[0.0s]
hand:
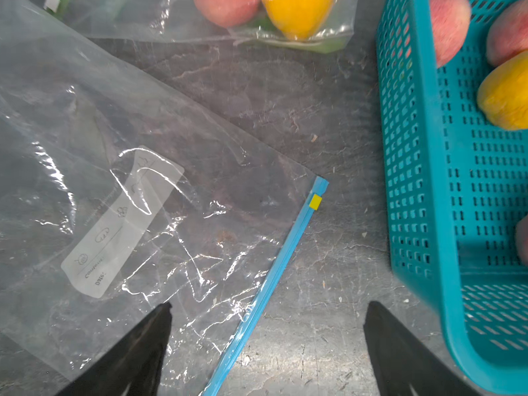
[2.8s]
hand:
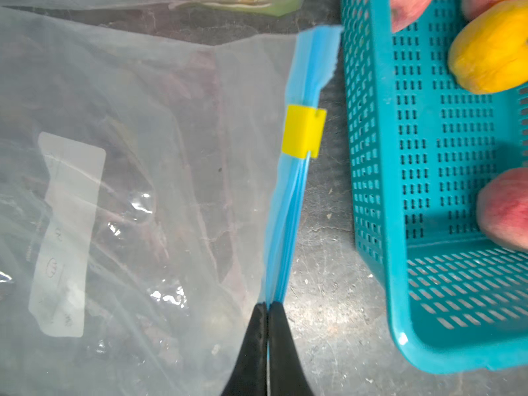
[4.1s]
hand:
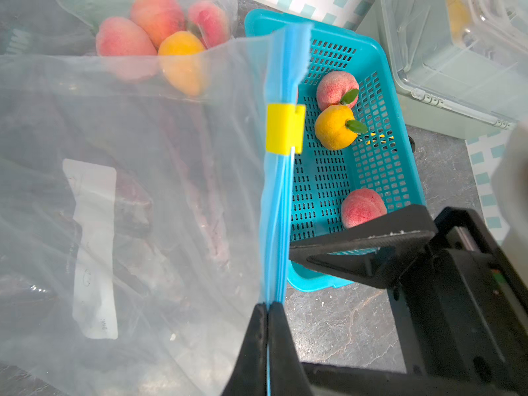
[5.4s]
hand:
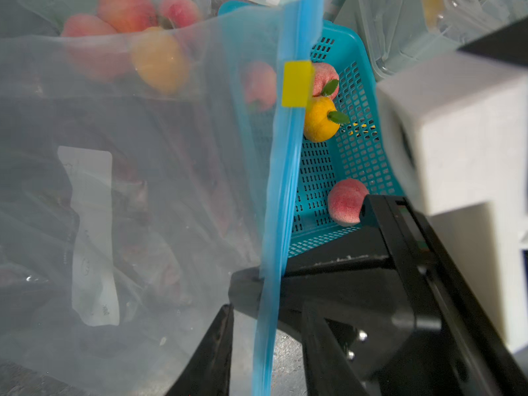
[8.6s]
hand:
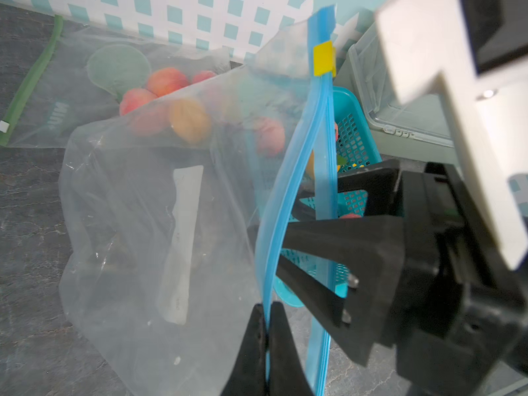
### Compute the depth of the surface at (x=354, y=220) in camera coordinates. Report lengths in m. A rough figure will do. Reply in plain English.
It's 0.10 meters away.

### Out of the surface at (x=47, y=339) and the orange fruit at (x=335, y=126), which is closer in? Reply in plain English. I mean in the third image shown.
The surface at (x=47, y=339) is closer to the camera.

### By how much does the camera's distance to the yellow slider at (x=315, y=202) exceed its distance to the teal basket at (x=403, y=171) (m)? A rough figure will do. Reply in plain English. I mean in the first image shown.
The yellow slider at (x=315, y=202) is farther by 0.04 meters.

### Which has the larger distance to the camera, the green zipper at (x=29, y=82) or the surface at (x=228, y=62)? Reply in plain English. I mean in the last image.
The surface at (x=228, y=62) is further.

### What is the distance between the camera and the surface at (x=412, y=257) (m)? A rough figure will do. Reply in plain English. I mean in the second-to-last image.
0.10 meters, roughly.

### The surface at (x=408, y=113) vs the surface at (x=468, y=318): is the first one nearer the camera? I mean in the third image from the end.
no

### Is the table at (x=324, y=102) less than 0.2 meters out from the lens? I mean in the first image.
no

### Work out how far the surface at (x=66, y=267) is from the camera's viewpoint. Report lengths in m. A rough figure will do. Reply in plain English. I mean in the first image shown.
Roughly 0.21 meters from the viewpoint.

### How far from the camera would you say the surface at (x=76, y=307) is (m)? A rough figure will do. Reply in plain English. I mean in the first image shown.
Close to 0.21 meters.

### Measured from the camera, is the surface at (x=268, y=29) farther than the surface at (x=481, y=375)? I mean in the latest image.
yes

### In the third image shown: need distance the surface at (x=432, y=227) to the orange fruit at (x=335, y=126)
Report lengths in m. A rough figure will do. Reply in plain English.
Best guess: 0.29 meters.

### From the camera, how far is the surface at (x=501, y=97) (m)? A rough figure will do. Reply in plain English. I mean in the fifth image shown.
About 0.06 meters.

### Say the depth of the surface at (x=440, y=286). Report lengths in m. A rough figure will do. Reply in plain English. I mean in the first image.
Roughly 0.13 meters from the viewpoint.

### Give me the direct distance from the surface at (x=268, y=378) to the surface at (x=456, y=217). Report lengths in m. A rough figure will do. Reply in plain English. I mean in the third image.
Just about 0.13 meters.

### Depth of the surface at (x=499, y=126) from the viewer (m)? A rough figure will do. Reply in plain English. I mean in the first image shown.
Close to 0.24 meters.

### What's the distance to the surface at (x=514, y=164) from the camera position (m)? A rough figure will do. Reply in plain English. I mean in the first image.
Roughly 0.26 meters from the viewpoint.

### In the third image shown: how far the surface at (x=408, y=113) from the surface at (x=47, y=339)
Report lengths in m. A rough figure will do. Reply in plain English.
About 0.66 meters, straight-line.

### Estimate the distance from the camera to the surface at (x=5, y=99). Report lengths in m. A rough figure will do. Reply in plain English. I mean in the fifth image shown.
Its depth is about 0.34 meters.

